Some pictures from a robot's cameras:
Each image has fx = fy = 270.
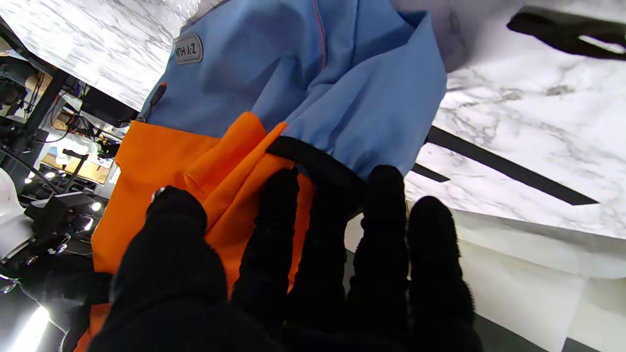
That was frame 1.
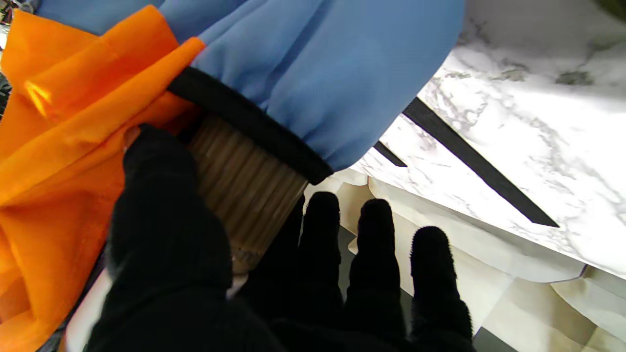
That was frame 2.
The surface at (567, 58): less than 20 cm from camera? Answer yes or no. Yes.
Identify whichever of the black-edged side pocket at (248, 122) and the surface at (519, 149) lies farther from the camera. The surface at (519, 149).
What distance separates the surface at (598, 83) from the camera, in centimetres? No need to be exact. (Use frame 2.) Approx. 12 cm.
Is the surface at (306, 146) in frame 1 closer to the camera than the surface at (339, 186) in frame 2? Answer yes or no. Yes.
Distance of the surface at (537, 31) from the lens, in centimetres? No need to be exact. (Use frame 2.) Approx. 11 cm.
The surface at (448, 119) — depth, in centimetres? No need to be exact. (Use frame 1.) Approx. 24 cm.
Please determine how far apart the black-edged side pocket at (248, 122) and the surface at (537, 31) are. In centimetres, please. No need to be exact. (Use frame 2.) Approx. 13 cm.
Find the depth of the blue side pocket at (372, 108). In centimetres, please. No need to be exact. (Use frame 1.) Approx. 13 cm.
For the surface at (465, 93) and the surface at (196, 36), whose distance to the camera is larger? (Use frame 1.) The surface at (196, 36).
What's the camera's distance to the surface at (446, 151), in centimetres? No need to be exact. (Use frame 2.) Approx. 25 cm.
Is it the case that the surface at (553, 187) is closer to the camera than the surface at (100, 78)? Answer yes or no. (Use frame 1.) Yes.
